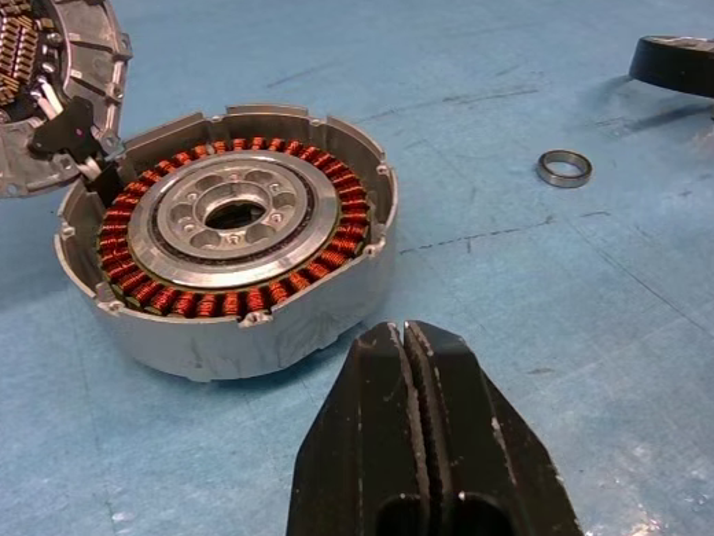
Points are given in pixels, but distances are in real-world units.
Distance (point (446,29), point (409,226)):
18 cm
Distance (point (147,304), point (692,106)):
26 cm
Distance (point (100,199), point (103,443)):
8 cm
camera depth of point (446,29):
32 cm
